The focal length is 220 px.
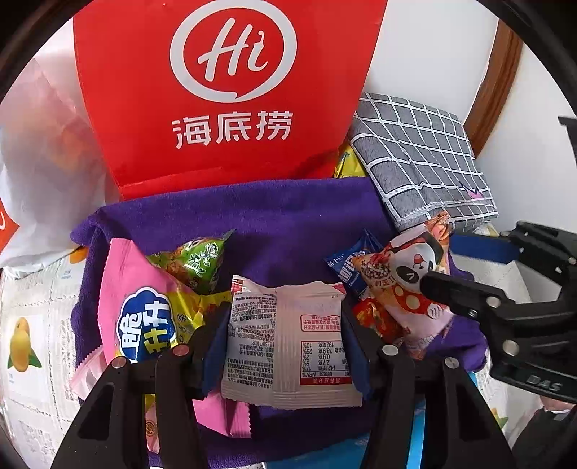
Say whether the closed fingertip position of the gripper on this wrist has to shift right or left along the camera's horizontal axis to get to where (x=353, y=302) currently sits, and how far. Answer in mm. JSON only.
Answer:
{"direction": "right", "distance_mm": 57}

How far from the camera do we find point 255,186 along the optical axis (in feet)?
0.63

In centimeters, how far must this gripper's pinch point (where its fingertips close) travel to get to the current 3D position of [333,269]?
7.2

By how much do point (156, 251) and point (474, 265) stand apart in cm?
38.6

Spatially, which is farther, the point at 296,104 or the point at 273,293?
the point at 296,104

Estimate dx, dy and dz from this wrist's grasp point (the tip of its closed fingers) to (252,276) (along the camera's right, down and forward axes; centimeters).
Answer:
(-2.6, -1.4, 4.8)

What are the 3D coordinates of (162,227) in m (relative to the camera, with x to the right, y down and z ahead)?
(-0.112, -0.021, 0.179)

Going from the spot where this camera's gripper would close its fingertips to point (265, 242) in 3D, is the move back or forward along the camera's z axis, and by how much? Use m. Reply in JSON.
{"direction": "forward", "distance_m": 0.067}

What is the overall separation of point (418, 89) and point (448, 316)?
396mm

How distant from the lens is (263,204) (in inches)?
7.99

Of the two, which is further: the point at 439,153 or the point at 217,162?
the point at 439,153

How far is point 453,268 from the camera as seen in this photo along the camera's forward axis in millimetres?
172

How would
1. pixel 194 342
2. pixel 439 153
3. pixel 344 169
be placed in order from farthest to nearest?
pixel 439 153
pixel 344 169
pixel 194 342

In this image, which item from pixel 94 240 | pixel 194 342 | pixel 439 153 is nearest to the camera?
pixel 194 342

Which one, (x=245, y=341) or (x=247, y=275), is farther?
(x=247, y=275)

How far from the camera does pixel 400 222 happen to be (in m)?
0.19

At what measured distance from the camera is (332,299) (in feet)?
0.36

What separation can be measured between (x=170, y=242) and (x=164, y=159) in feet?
0.24

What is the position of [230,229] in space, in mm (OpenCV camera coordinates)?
(-49, -20, 199)

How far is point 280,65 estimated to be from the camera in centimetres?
11.4

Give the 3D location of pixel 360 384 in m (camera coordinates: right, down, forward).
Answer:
(0.029, 0.051, 0.070)

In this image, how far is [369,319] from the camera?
0.14m

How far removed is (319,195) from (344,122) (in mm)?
76

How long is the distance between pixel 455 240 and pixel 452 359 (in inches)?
3.84

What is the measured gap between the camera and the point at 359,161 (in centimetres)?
22.5

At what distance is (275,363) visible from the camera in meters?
0.09

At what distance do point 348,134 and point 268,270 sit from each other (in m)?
0.18
